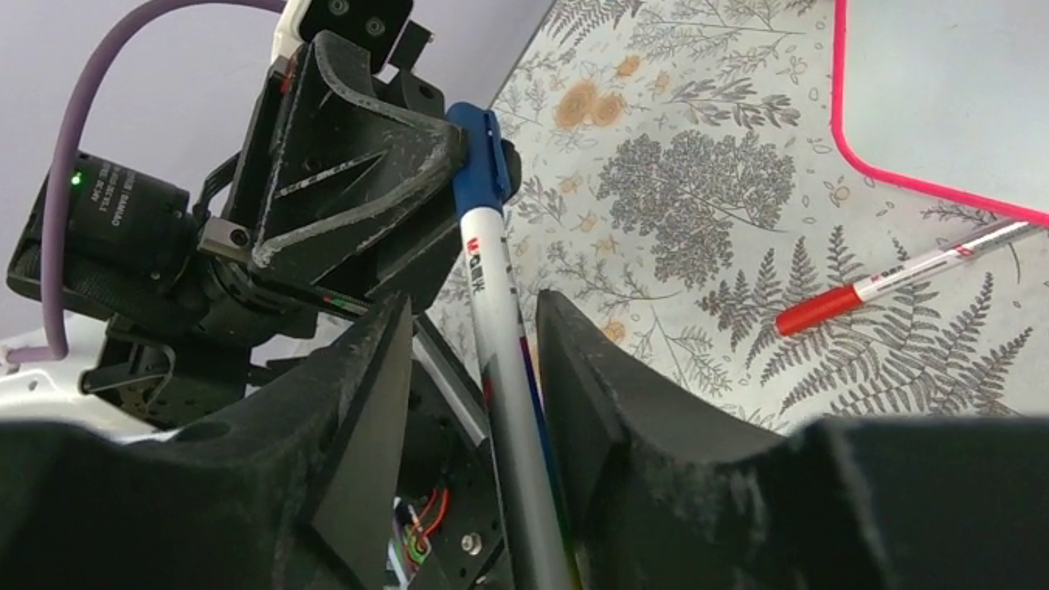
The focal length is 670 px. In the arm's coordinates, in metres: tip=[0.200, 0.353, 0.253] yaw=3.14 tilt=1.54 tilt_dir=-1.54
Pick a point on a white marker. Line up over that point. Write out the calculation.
White marker: at (483, 249)
Where the gripper would land: (914, 504)
Offset right in the image ≈ 0.012 m (measured in the arm's xy plane; from this camera angle, the point appears left of the landing spot)
Offset up in the image ≈ 0.006 m
Image right, in the arm's axes = (cos(yaw), sin(yaw)) = (cos(3.14), sin(3.14)) = (-1.000, 0.002)
Image up, in the arm's axes = (-sin(yaw), cos(yaw)) = (-0.002, -1.000)
Move = offset right × image right + offset up × image up = 0.012 × (-1.000, 0.002) + 0.006 × (-0.002, -1.000) = (-0.012, -0.006) m
Goal = tip + move = (0.200, 0.353) + (-0.012, -0.006) = (0.188, 0.347) m
Length of the move = √((-0.012)² + (-0.006)²) = 0.013 m
Lined up before the move (within 0.02 m)? 0.013 < 0.02, so yes
